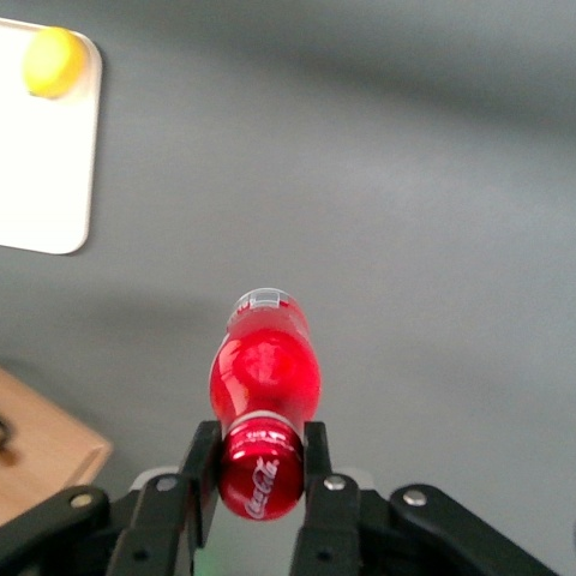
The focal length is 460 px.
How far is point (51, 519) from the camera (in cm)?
9.8
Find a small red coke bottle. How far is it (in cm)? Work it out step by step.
Location: (264, 375)
Edges: (211, 404), (317, 404)
Size in pixels = 317 - 211 = 106 px
Actual size ~ 4.1 cm
Distance from the camera = focal length * actual size / size in pixels = 460 * 4.1 / 106 = 17.8 cm
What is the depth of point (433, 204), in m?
0.575
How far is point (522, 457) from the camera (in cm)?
64.0
